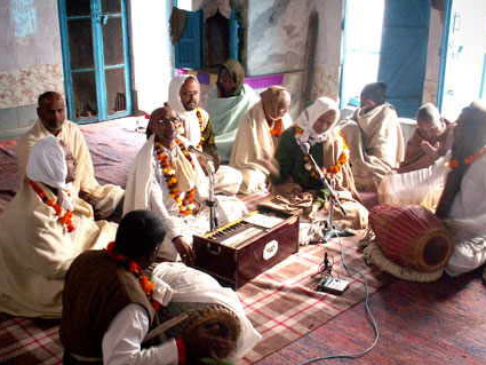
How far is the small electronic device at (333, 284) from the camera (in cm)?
382.8
